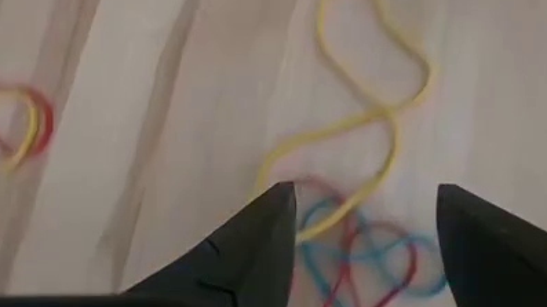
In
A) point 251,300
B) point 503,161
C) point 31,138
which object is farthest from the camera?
point 31,138

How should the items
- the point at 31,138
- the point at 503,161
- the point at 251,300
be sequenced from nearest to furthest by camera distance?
1. the point at 251,300
2. the point at 503,161
3. the point at 31,138

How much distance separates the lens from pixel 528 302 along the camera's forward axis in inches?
2.56

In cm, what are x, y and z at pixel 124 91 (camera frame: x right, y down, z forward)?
(-6.9, -2.9, 21.7)

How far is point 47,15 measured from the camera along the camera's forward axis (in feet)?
0.742

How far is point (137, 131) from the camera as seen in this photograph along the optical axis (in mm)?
214

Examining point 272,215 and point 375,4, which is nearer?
point 272,215

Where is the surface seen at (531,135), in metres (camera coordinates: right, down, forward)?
(0.119, -0.008, 0.194)

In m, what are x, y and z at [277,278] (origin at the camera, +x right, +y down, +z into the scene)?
(0.001, 0.025, 0.092)

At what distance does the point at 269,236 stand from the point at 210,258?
1.3 centimetres

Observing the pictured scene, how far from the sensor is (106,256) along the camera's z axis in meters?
0.207

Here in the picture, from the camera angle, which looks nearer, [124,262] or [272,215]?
[272,215]

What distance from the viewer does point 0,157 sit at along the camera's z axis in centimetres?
21.8

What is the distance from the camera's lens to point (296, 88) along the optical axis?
0.208m

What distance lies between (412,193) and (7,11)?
212 millimetres

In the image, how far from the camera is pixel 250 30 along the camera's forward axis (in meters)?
0.215

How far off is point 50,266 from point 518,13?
24.5 cm

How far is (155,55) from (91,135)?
0.047m

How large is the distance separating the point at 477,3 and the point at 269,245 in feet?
0.600

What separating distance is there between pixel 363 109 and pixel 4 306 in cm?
18.0

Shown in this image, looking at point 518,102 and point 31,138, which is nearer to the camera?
point 518,102

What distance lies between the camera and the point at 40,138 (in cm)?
21.8

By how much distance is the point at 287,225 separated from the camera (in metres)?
0.097
